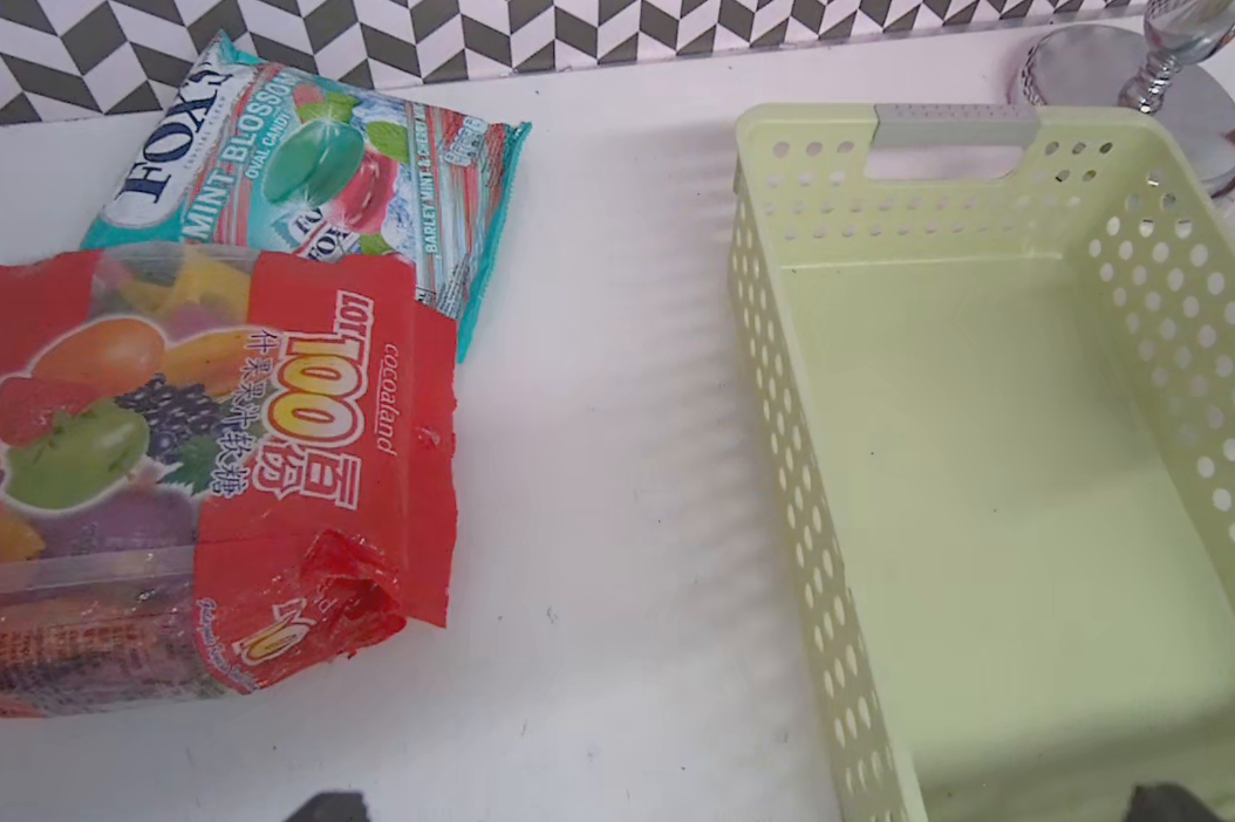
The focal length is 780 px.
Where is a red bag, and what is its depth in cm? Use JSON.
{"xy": [100, 484], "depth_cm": 23.9}
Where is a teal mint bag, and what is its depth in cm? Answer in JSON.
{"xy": [311, 168], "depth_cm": 36.3}
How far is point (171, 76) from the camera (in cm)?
40.0
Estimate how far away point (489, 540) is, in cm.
30.8
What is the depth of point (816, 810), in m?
0.275
